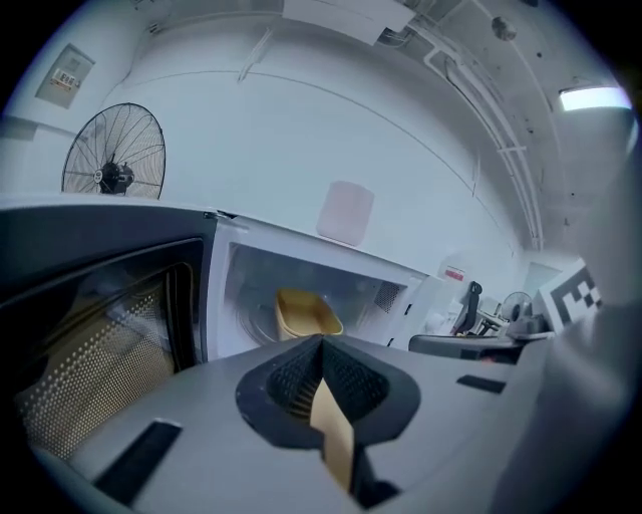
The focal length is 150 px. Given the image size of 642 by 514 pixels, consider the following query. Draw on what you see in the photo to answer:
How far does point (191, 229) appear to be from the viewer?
0.324 ft

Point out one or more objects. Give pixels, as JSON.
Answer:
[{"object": "yellow food container", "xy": [303, 314]}, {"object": "microwave door", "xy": [90, 320]}]

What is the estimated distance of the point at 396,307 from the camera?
0.895 ft

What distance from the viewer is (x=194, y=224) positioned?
3.97 inches

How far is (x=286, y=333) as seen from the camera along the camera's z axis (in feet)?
0.760

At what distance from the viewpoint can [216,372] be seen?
1.94 inches

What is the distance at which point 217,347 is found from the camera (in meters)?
0.191

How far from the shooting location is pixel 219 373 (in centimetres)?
4.9
